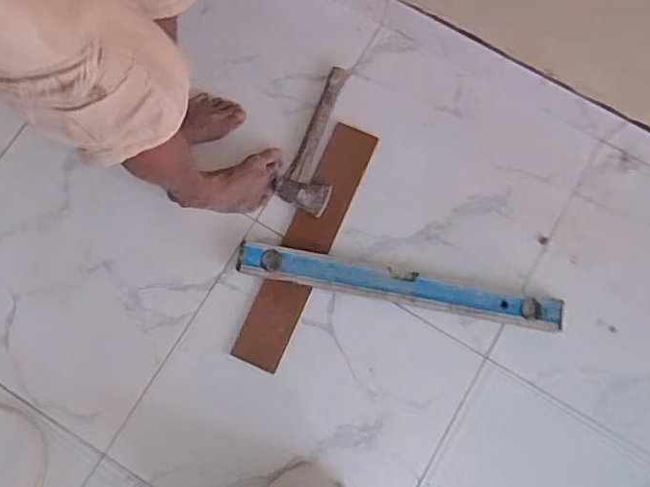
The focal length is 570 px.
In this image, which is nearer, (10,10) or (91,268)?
(10,10)

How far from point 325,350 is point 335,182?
0.319 metres

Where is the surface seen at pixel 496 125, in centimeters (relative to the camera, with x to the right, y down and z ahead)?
(33.3, -22.9, 111.5)

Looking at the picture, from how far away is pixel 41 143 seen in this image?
1.074 metres

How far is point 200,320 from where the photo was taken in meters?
1.023

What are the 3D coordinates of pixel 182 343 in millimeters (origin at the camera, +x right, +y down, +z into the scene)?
(-256, 179, 1012)

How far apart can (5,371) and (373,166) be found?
76.5cm

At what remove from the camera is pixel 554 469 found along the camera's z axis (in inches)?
39.27

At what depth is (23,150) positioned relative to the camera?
3.518 ft

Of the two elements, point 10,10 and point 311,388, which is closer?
point 10,10

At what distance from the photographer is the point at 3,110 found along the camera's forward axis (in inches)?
42.42

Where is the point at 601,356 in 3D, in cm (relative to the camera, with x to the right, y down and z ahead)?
(50.0, 20.5, 104.6)

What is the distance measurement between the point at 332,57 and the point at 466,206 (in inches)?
15.98

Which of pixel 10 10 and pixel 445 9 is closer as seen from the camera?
pixel 10 10

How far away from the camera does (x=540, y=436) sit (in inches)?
39.81

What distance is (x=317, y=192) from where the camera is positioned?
1077 millimetres

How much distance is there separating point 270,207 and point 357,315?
26.0 centimetres

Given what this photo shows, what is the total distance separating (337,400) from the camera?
100.4 centimetres

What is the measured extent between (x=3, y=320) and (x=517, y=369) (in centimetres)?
93.3

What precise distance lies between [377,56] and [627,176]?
1.726 ft

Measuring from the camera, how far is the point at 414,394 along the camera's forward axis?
1.014 m
